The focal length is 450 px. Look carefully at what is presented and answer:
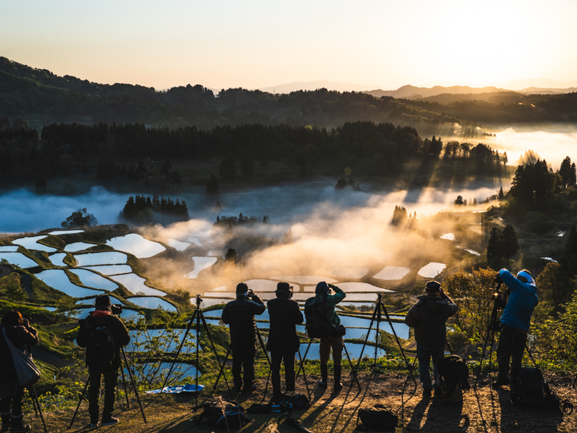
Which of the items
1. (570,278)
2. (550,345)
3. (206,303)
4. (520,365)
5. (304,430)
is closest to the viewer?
(304,430)

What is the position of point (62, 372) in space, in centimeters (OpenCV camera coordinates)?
(-1194, 826, 2370)

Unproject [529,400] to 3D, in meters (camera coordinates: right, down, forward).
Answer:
(5.94, 4.56, 11.25)

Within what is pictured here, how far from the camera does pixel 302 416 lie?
1155 cm

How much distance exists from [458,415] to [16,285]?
43245 millimetres

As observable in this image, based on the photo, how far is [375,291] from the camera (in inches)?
3110

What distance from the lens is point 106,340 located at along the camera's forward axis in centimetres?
1048

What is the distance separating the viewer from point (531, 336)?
113 feet

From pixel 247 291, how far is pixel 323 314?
87.7 inches

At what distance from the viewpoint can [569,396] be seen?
1232 centimetres

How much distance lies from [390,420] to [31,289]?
47.6 meters

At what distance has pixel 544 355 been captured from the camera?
66.0ft

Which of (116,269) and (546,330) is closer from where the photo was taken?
(546,330)

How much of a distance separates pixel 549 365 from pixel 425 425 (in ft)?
22.3

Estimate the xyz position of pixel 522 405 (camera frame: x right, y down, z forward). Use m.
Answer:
(5.84, 4.72, 11.38)

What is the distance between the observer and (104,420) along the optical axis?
437 inches

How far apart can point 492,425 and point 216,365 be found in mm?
16893

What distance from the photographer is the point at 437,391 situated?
12.1 m

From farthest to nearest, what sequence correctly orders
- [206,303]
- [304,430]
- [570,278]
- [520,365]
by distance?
1. [206,303]
2. [570,278]
3. [520,365]
4. [304,430]

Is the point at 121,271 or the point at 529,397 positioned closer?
the point at 529,397

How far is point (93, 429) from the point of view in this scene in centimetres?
1090

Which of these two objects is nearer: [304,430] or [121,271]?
[304,430]

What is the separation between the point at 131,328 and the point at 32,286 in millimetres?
31492
